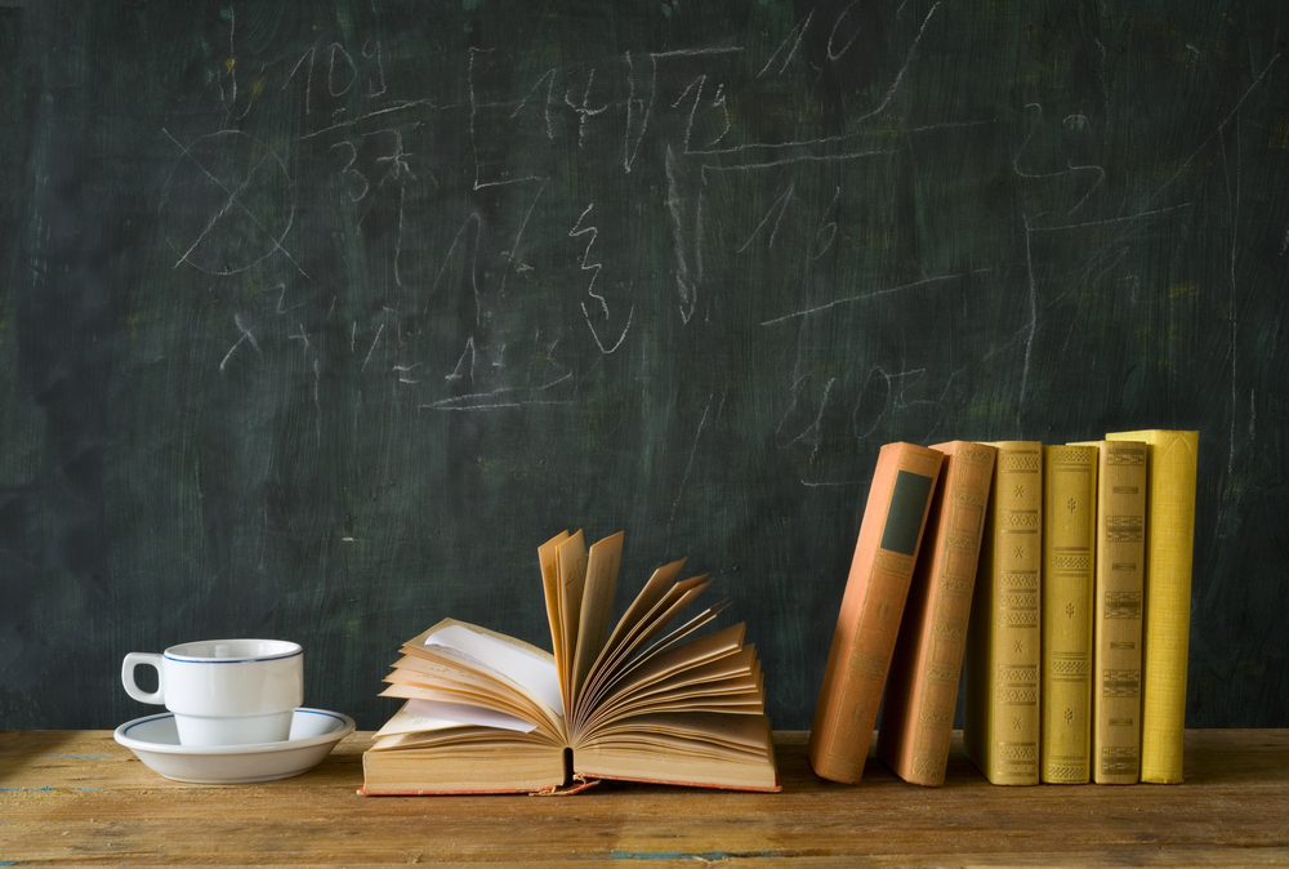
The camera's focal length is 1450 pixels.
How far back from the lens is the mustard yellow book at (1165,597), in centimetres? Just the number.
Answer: 88.0
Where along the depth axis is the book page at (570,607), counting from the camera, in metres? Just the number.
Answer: 0.869
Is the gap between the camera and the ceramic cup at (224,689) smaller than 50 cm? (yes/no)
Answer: No.
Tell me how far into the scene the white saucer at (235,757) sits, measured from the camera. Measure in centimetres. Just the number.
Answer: 86.8
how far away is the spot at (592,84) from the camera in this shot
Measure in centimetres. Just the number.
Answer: 105.2
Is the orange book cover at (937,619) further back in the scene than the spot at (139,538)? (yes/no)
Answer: No.
